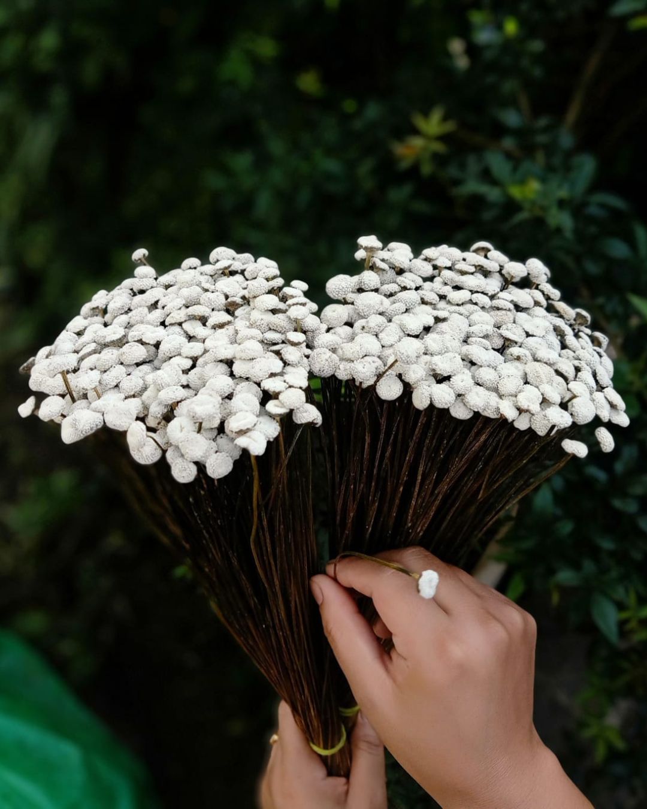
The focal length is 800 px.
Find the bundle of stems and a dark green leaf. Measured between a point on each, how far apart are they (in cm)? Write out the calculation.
Bundle of stems: pixel (254, 566), depth ~ 42.2 cm
Dark green leaf: pixel (605, 616), depth ~ 46.2 cm
Offset across the image ~ 20.3 cm
Depth offset = 46.2 - 42.2 = 4.0 cm
Distance = sqrt(offset across the image**2 + depth offset**2) = sqrt(20.3**2 + 4.0**2) = 20.7 cm
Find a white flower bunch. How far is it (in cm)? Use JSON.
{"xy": [468, 338], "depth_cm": 38.3}
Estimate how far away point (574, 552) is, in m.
0.493
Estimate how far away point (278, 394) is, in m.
0.352
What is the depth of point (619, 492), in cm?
48.5
